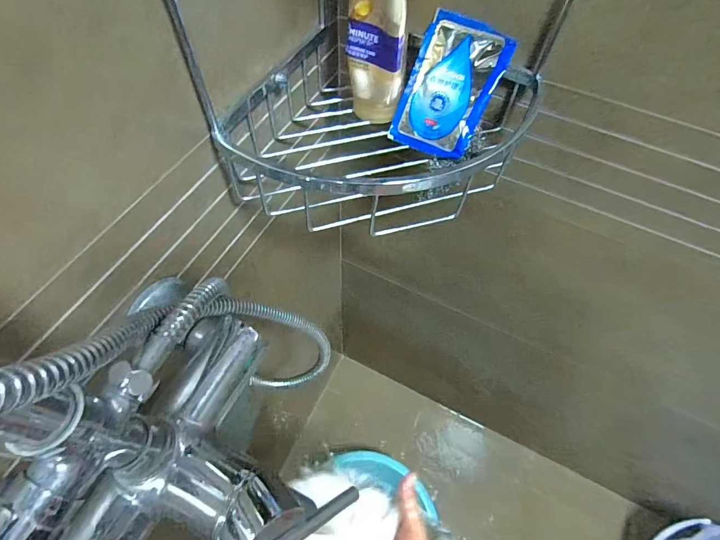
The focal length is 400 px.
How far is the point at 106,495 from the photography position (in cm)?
24.5

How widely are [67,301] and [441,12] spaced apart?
357mm

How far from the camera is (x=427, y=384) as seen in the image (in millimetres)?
1192

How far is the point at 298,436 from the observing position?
1.171 m

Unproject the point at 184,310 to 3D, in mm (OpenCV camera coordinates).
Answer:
(-101, 23, 235)

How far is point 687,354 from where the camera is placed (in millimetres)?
579

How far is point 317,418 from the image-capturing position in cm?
119.0

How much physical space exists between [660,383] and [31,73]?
82.9 centimetres

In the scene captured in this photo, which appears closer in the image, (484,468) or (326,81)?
(326,81)

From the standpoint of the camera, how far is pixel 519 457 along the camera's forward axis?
1119 mm

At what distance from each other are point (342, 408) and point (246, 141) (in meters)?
1.010

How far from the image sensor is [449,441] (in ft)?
3.807

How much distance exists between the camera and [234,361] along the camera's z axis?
0.294 metres

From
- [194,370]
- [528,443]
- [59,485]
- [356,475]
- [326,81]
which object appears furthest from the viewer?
[528,443]

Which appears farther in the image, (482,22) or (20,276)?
(482,22)

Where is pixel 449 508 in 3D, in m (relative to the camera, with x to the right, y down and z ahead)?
(0.241, 0.639, 1.103)

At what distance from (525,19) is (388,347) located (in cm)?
99.2

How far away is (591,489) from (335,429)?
68.8 cm

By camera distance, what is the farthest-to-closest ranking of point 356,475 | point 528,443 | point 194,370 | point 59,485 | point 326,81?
1. point 528,443
2. point 356,475
3. point 326,81
4. point 194,370
5. point 59,485

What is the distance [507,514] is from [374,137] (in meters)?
1.121

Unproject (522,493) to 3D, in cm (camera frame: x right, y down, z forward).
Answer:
(44.0, 59.9, 109.9)

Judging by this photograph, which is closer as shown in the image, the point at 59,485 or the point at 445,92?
the point at 59,485

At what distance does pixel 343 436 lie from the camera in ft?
3.887
